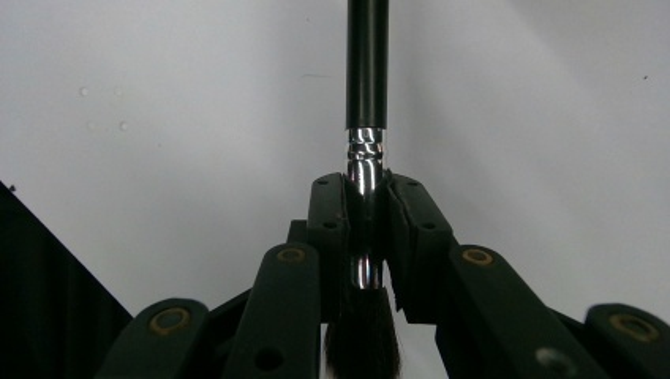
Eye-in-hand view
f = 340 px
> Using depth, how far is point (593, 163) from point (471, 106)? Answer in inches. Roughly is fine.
The distance is about 2 in.
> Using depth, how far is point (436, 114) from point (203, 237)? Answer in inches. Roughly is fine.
The distance is about 5 in.
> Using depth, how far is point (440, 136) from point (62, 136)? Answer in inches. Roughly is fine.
The distance is about 6 in.
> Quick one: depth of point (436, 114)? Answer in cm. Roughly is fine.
Roughly 14 cm.
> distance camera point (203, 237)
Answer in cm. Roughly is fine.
Point (203, 237) sits about 15 cm away.
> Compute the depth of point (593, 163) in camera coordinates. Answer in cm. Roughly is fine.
It's roughly 14 cm from the lens.
